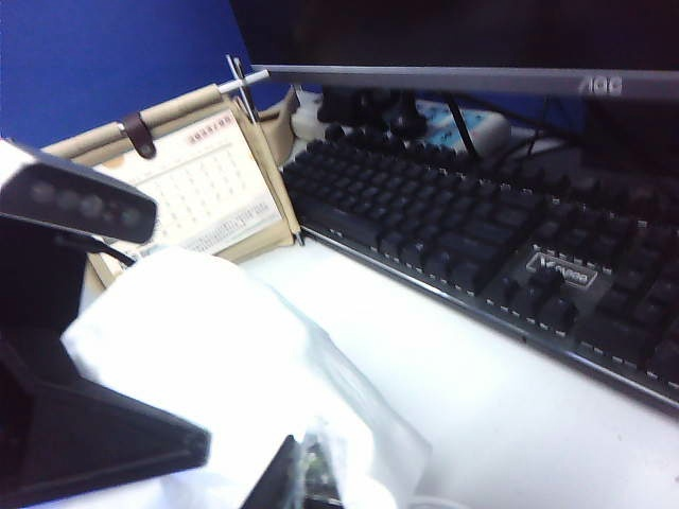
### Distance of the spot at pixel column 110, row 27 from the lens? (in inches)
Somewhere near 22.4 inches.

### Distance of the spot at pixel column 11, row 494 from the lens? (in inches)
Somewhere near 6.1 inches.

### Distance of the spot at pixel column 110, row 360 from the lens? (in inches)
Somewhere near 6.7 inches.

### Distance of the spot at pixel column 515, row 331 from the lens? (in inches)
Somewhere near 12.1 inches.

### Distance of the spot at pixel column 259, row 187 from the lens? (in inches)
Somewhere near 17.4 inches.

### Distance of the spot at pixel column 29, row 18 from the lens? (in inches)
Somewhere near 20.2 inches.

